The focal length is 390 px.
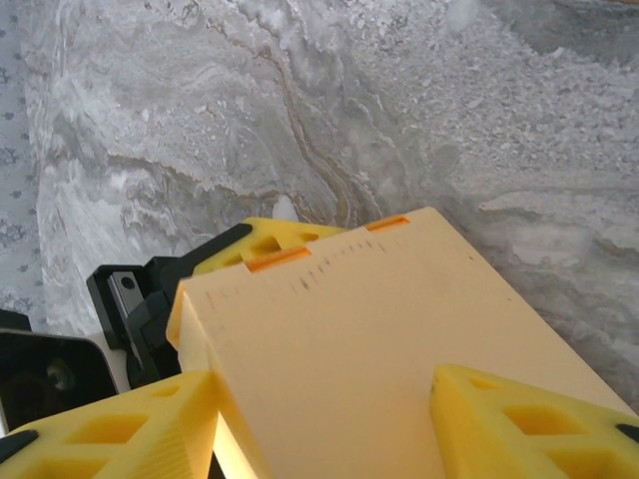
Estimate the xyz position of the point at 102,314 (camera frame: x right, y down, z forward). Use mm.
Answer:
(-88, 30, 155)

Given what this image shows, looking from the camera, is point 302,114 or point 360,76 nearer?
point 360,76

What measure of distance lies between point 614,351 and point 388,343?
83 mm

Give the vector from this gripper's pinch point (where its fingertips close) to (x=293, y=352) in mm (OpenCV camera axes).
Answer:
(-8, -8, 1)

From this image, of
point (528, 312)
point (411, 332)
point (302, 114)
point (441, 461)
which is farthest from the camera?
point (302, 114)

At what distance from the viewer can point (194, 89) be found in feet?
0.886

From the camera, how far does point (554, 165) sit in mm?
133

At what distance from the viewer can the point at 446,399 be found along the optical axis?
84 mm

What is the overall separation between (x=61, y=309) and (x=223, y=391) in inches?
22.12

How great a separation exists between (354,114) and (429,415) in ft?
0.451

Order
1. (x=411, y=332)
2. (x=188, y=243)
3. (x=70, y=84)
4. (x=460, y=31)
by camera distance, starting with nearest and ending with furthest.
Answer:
(x=411, y=332), (x=460, y=31), (x=188, y=243), (x=70, y=84)

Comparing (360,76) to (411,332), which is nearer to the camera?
(411,332)

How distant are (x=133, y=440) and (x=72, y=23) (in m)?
0.487

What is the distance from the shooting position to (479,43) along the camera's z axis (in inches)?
5.69

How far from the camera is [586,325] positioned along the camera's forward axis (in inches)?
5.17

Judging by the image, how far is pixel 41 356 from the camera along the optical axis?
0.109 meters

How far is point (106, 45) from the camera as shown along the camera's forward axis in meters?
0.355

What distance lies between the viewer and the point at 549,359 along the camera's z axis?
11.6 cm

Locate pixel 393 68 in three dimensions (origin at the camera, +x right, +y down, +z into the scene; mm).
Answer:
(32, -75, 169)

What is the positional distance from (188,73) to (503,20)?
211mm

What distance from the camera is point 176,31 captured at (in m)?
0.278

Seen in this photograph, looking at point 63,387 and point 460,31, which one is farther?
point 460,31

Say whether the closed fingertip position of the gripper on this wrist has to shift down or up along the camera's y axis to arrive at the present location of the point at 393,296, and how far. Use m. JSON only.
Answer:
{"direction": "up", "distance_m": 0.019}

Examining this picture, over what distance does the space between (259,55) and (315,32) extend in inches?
1.69

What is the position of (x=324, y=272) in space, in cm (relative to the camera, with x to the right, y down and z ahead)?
(0.1, 1.0, 11.3)

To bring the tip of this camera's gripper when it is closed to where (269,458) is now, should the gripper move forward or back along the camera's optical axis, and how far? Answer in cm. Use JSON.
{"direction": "back", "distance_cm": 1.7}

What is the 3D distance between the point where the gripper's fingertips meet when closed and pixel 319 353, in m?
0.008
